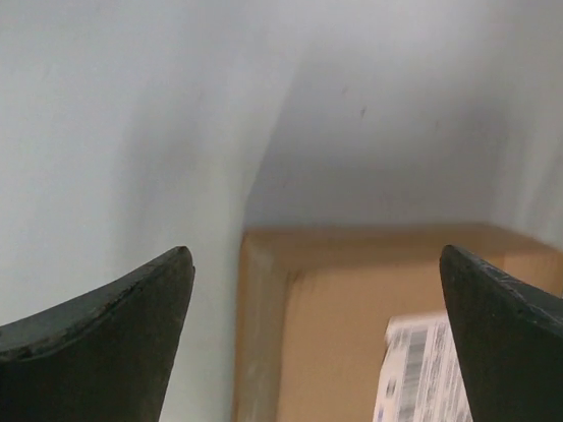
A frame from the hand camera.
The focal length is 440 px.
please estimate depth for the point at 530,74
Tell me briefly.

Around 31.1 cm.

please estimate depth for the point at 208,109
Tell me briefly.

Around 24.2 cm.

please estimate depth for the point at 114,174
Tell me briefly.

Around 23.4 cm.

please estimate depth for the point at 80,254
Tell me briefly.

Around 23.8 cm.

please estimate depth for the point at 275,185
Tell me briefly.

Around 26.4 cm.

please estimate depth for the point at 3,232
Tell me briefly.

Around 22.4 cm.

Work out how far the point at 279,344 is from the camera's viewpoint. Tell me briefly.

The camera is 19.9 cm from the point at 279,344.

